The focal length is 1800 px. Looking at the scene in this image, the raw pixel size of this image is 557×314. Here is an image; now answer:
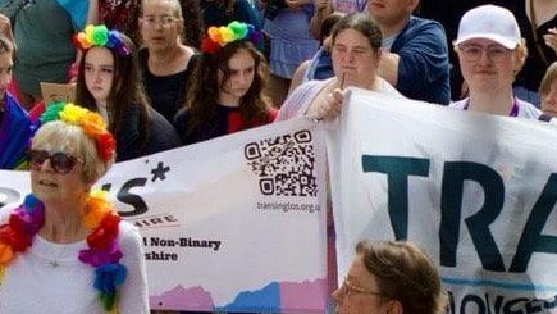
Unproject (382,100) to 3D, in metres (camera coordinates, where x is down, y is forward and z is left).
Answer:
(-0.19, 6.01, -0.35)

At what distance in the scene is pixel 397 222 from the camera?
225 inches

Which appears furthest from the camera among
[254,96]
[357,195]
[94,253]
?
[254,96]

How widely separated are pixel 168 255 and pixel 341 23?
42.8 inches

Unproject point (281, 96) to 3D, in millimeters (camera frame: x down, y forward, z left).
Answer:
(-316, 9475, -13)

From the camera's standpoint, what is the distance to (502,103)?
20.5 feet

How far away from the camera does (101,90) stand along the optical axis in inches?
263

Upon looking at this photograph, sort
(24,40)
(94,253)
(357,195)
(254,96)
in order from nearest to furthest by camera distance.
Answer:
1. (94,253)
2. (357,195)
3. (254,96)
4. (24,40)

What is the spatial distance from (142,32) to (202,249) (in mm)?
1400

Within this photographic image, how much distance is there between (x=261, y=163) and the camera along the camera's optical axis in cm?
626

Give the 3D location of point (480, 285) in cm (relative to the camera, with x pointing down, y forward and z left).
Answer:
(40, 561, -63)

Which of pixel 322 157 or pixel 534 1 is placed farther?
pixel 534 1

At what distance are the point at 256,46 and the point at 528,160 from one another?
2.30m

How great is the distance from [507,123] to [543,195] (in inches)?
10.9

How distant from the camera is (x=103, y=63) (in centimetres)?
669

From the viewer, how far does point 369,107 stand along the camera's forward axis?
6.04 m

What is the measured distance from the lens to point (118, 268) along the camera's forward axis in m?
5.00

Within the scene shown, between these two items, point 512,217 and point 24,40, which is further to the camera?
point 24,40

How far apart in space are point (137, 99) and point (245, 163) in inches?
25.4

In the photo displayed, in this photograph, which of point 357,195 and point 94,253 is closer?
point 94,253

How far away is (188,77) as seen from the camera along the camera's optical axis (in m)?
7.23

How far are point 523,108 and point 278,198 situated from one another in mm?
919

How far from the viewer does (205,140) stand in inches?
266
